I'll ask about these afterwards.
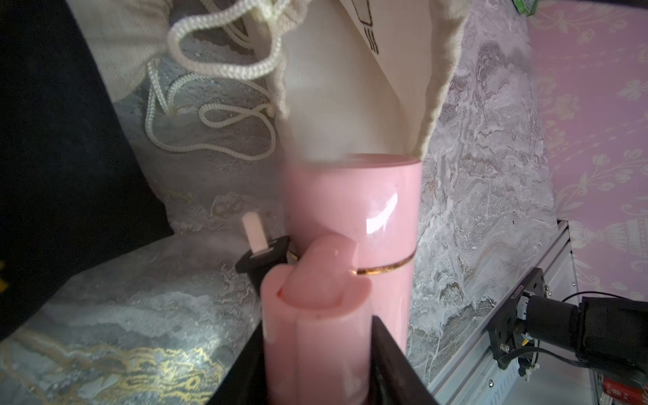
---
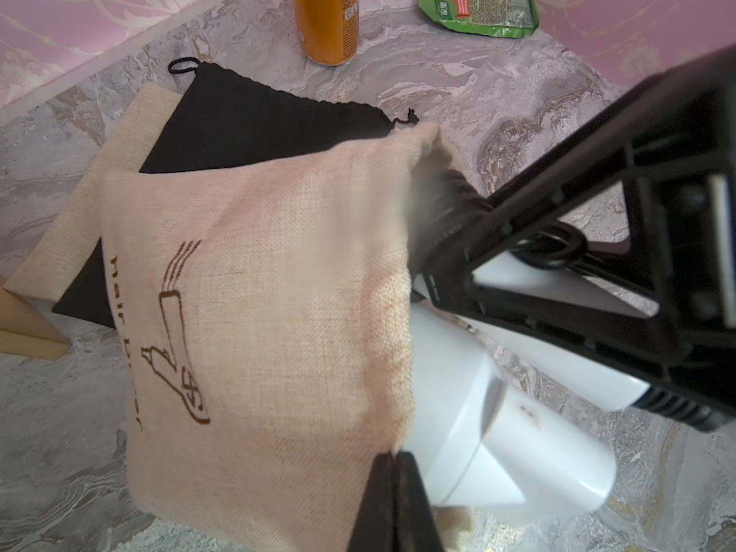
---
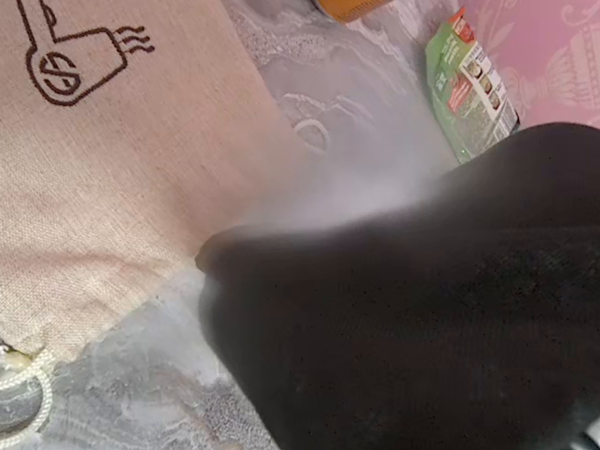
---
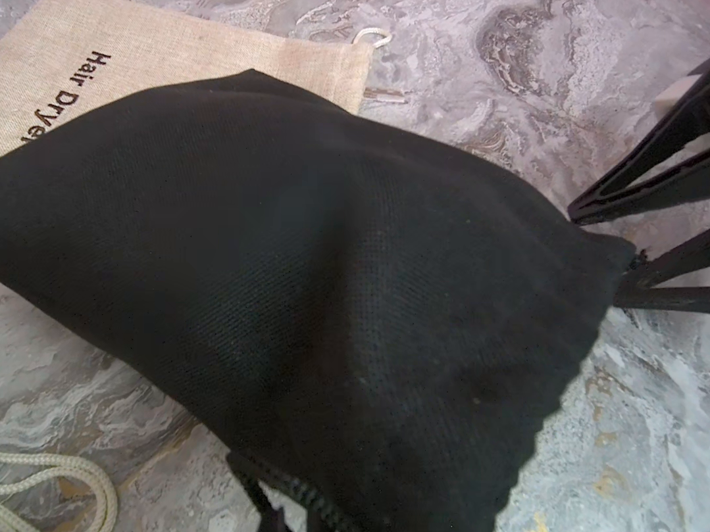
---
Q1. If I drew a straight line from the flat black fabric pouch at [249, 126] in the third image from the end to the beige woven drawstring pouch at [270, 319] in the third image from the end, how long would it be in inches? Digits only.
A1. 10.7

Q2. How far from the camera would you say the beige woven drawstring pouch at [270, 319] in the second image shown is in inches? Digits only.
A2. 4.6

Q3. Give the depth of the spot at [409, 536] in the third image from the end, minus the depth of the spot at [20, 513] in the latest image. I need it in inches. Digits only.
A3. -3.4

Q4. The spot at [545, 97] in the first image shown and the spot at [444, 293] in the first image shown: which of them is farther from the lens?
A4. spot at [545, 97] in the first image shown

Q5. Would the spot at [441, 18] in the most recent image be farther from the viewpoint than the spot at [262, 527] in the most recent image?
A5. Yes.

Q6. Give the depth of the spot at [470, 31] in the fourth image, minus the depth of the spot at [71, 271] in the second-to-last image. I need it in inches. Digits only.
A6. 3.6

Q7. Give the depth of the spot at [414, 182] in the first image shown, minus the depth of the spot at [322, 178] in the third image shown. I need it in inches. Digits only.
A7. -13.5

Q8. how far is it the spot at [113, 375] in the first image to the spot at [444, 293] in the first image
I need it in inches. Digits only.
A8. 12.5

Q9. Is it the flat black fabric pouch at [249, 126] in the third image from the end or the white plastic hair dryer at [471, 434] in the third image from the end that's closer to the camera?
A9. white plastic hair dryer

